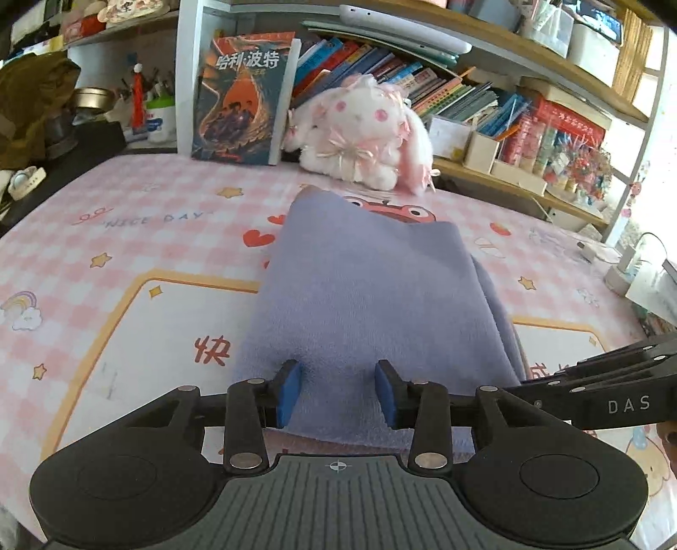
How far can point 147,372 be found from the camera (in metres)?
0.185

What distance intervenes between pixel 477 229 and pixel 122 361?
17.81 inches

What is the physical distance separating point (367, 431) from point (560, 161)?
2.135ft

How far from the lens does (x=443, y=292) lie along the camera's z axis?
0.206 meters

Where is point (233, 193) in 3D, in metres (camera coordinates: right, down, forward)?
(-0.144, -0.135, 0.397)

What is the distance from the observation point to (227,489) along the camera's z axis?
0.164ft

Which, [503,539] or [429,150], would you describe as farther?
[429,150]

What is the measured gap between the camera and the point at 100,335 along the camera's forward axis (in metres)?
0.197

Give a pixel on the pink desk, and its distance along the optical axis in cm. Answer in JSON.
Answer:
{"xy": [127, 237], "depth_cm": 29.5}

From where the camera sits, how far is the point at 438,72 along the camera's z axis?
477 millimetres

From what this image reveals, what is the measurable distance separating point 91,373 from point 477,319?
0.272 meters

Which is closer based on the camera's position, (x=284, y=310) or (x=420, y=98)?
(x=284, y=310)

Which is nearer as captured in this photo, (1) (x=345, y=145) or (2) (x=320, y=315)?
(2) (x=320, y=315)

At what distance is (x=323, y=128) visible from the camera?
43.6 cm

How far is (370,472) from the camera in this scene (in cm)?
5.7

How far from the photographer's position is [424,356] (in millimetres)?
168

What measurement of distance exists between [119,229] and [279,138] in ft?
0.920

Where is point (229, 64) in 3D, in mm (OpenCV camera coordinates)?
(-182, -378, 402)

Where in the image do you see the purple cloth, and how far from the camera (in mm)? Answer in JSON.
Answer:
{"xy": [364, 296], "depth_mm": 192}
